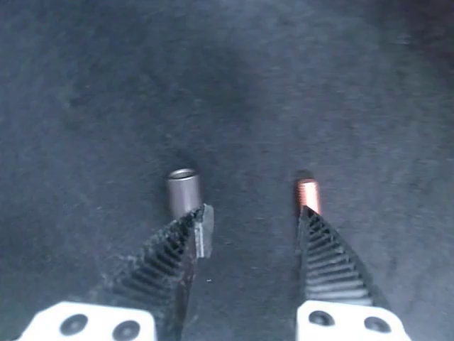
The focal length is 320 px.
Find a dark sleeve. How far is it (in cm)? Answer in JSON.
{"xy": [182, 190], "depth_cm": 17.9}
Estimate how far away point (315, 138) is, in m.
0.17
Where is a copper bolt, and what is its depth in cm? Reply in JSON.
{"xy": [307, 196], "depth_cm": 17.4}
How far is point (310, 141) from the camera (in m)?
0.17
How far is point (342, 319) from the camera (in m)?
0.08
